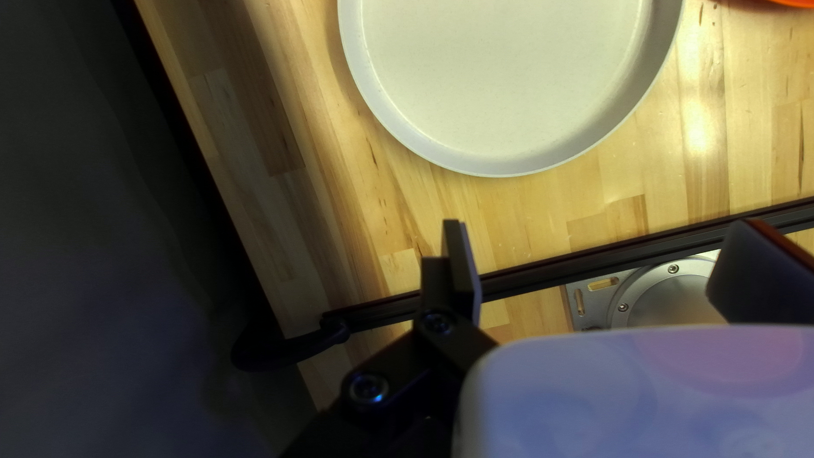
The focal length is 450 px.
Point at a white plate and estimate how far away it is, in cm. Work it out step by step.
Position in the image: (501, 82)
Opposite edges: (358, 88), (648, 88)
Size in pixels = 648 - 358 = 290 px
Real size ~ 22.5 cm
Distance from the camera = focal length * real size / size in pixels = 450 * 22.5 / 290 = 34.9 cm
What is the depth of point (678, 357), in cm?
7.4
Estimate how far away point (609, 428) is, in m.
0.064
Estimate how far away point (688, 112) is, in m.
0.369
